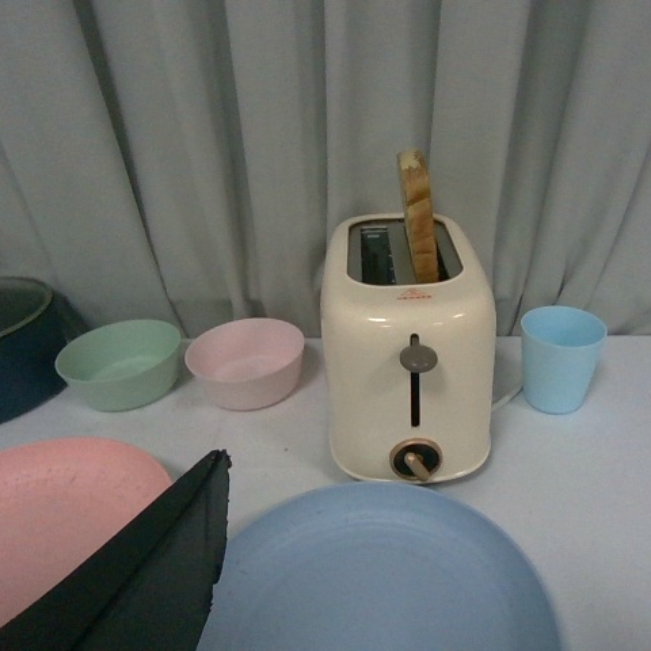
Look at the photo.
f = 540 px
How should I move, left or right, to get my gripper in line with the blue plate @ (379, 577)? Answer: I'd say left.
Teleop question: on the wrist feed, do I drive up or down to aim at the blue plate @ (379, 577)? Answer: Down.
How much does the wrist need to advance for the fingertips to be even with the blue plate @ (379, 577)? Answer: 153 millimeters from the fingertips.
